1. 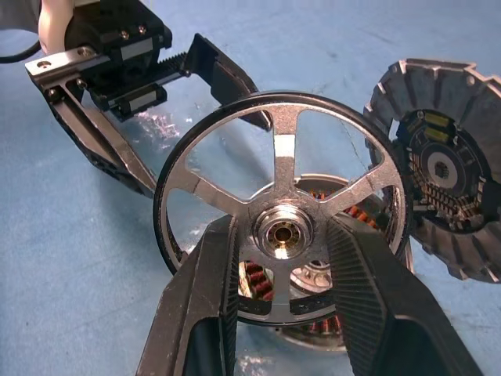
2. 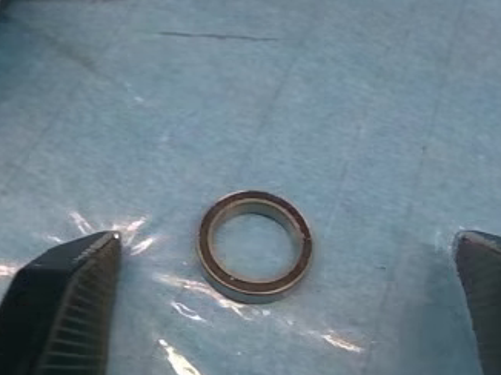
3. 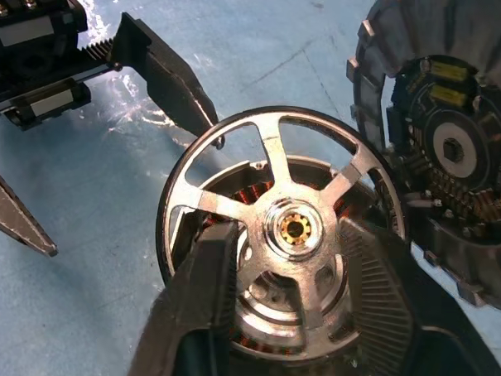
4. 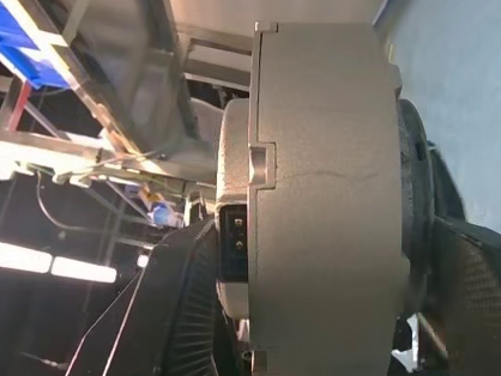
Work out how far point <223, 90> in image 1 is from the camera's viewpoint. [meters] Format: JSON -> {"answer_m": 0.187}
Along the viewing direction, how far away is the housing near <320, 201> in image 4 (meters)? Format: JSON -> {"answer_m": 0.087}
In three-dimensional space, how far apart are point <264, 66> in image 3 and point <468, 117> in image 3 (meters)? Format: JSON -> {"answer_m": 0.163}
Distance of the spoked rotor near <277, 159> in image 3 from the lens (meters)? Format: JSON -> {"answer_m": 0.111}
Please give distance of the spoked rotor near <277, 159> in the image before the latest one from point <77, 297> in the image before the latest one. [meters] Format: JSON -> {"answer_m": 0.115}
